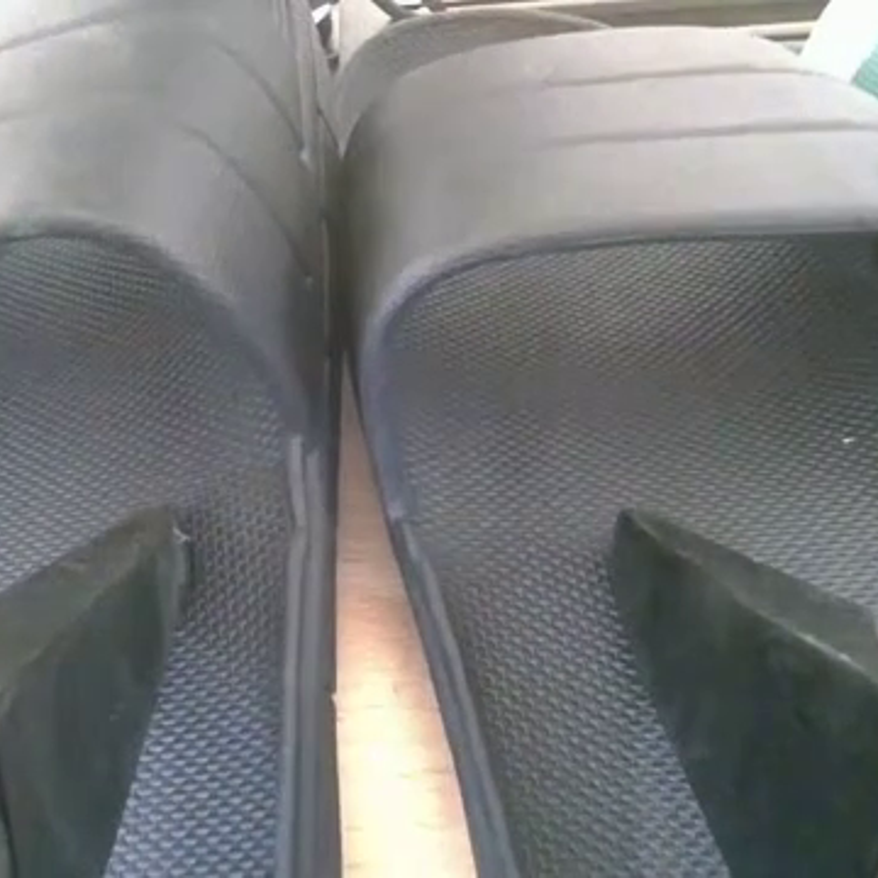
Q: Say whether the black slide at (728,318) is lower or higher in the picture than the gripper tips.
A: Higher
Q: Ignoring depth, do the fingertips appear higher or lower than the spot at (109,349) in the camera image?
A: Lower
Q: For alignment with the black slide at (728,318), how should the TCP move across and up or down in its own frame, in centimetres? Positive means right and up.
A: (5.5, 2.9)
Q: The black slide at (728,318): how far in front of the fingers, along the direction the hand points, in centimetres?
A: 3.2
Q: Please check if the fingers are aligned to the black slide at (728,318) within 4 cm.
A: No
